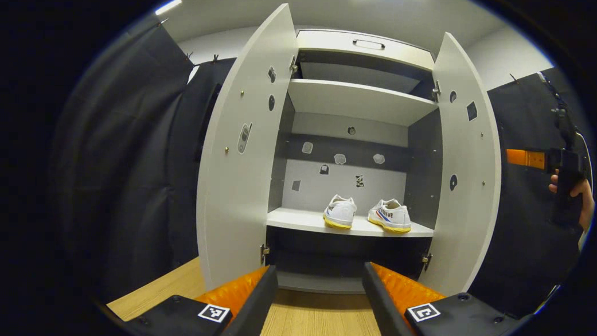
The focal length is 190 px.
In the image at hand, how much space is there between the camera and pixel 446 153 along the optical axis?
1.223 feet

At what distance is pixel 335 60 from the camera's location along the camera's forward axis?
0.526 meters

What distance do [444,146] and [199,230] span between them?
0.576 meters

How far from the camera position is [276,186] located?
615 mm

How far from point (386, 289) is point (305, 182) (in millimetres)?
642

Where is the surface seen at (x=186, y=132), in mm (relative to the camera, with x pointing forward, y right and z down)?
(870, -625, -235)

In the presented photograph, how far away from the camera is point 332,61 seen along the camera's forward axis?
1.762ft

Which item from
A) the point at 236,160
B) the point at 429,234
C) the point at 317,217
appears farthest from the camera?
the point at 317,217

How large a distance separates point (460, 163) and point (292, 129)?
60.8cm

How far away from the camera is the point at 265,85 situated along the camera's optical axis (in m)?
0.318

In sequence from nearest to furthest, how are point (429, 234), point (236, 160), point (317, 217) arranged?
point (236, 160) < point (429, 234) < point (317, 217)

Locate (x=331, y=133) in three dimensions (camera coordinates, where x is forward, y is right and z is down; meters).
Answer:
(0.719, 0.128, -0.160)

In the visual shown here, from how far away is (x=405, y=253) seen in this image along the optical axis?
504mm

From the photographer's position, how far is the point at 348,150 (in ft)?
2.323

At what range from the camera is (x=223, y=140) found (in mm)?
218

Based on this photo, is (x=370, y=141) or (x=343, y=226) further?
(x=370, y=141)

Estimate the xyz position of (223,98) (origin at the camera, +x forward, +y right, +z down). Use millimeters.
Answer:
(203, -95, -99)

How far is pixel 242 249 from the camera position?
0.996 ft

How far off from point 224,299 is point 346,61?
70.2 centimetres

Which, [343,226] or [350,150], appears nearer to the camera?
[343,226]

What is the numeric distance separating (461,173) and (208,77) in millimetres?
1359

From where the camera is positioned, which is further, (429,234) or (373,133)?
(373,133)

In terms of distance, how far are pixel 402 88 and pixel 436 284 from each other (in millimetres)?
785
